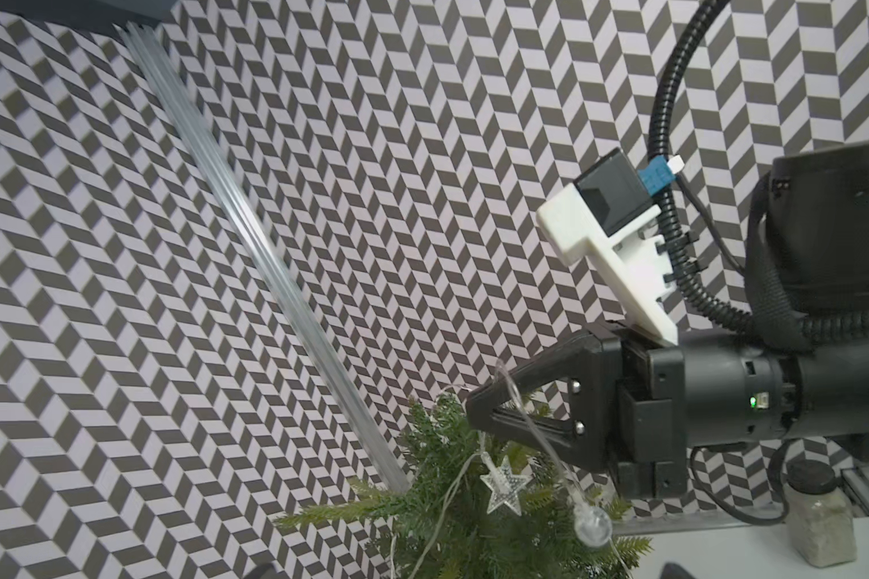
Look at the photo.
Estimate the actual length of the dark-lidded jar seen at (x=820, y=525). A rough figure will do. Write numbers in words.
Answer:
eleven centimetres
From where this photo was taken, how far away is the dark-lidded jar seen at (x=820, y=525)? A rough figure will do. Write numbers in words.
Answer:
forty centimetres
